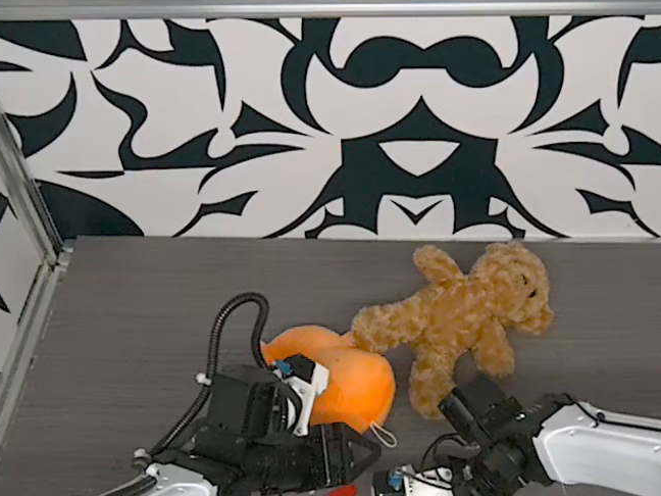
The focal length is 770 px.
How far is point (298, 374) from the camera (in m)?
0.84
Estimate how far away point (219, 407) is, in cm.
72.3
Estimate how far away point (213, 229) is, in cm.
124.7
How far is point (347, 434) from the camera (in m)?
0.83
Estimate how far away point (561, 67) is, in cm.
104.4
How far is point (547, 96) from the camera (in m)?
1.07
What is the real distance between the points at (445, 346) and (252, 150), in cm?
39.9
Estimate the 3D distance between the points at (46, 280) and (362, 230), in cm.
51.3
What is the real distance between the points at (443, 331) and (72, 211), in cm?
62.0
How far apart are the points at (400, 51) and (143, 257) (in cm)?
53.3
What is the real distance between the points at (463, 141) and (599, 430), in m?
0.60
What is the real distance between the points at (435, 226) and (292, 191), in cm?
23.4
